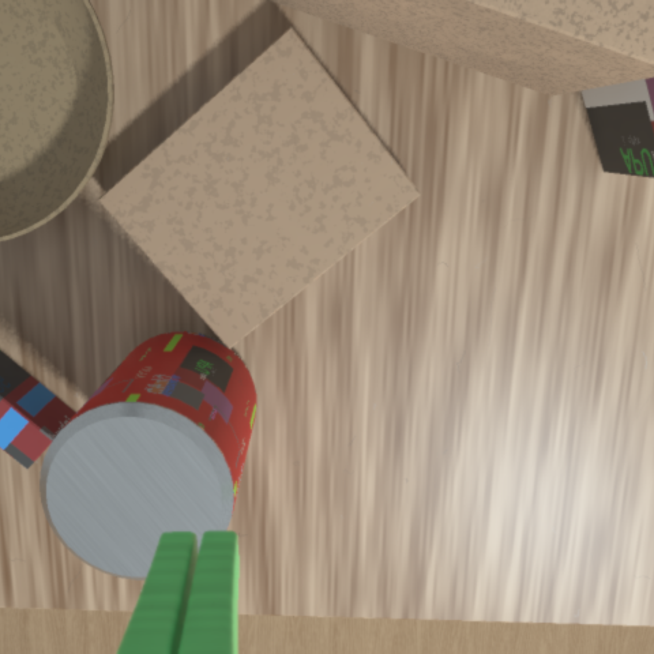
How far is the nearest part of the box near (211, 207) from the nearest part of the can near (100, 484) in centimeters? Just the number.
0.4
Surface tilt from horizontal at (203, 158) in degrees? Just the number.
0
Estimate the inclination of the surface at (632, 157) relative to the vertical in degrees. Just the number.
0
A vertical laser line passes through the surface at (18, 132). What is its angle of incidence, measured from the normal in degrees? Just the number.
0
